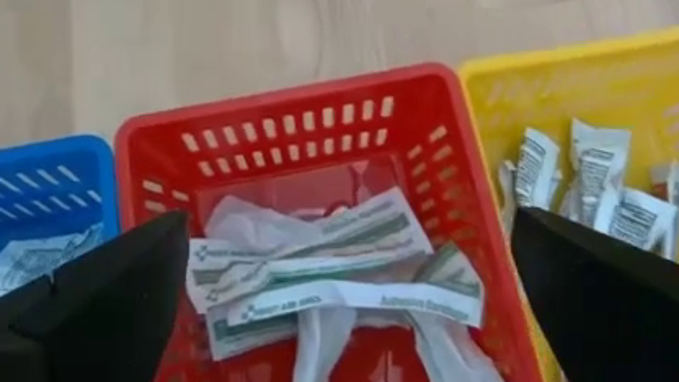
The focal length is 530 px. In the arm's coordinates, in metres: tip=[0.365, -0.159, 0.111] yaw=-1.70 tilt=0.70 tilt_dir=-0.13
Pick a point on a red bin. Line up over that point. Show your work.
Red bin: at (261, 144)
Spot straight below the gripper: (328, 267)
Gap right in the picture ≈ -0.024 m
Gap up in the picture ≈ 0.044 m
Picture right, in the arm's axes = (cos(yaw), sin(yaw)) = (cos(-1.70), sin(-1.70)) = (-0.129, -0.992)
Picture up, in the arm's axes = (-sin(yaw), cos(yaw)) = (0.992, -0.129)
Move = gap right × picture right + gap up × picture up = -0.024 × (-0.129, -0.992) + 0.044 × (0.992, -0.129) = (0.047, 0.018) m
Goal = tip + move = (0.365, -0.159) + (0.047, 0.018) = (0.412, -0.141) m
Distance to move = √(0.047² + 0.018²) = 0.050 m
Already lined up (within 0.02 m)? 0.050 ≥ 0.02, so no
